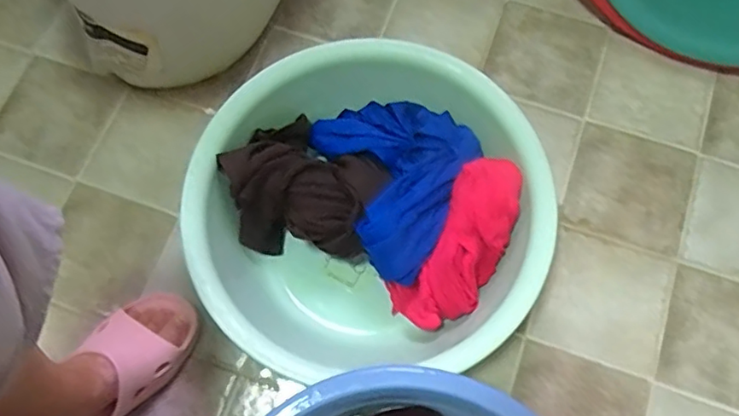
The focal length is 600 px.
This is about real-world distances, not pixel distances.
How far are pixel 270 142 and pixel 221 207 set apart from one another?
0.306ft

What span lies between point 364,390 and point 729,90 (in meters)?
0.644

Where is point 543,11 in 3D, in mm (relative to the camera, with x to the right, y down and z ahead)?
(251, -284, 865)

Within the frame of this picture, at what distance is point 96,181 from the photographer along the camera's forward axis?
804mm

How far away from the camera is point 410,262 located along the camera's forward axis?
0.659 meters

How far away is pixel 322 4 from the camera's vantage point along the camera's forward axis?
0.869 metres

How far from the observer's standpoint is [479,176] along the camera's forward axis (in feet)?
2.112

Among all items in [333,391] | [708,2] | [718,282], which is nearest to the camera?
[333,391]

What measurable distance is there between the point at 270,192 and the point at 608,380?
0.445 m

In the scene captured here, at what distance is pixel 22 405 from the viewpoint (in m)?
0.550

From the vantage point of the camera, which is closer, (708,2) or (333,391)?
(333,391)

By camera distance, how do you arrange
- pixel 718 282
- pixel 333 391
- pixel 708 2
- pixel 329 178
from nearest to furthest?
pixel 333 391
pixel 329 178
pixel 718 282
pixel 708 2

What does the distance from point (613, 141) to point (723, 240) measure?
180 millimetres

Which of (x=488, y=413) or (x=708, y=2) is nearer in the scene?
(x=488, y=413)

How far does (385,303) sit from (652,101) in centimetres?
45.7

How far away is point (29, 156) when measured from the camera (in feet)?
2.710

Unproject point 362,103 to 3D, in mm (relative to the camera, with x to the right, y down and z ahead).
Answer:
(-9, -132, 759)

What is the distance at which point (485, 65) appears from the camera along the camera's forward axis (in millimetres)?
820

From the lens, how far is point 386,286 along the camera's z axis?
71.0cm

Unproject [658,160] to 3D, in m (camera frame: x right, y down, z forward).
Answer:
(0.377, -0.062, 0.781)

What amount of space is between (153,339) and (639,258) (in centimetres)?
58.5

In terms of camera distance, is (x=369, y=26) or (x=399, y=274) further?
(x=369, y=26)

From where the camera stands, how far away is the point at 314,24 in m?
0.858
